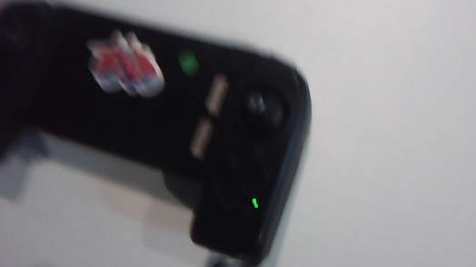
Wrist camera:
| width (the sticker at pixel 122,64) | 4 cm |
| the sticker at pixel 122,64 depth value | 23 cm |
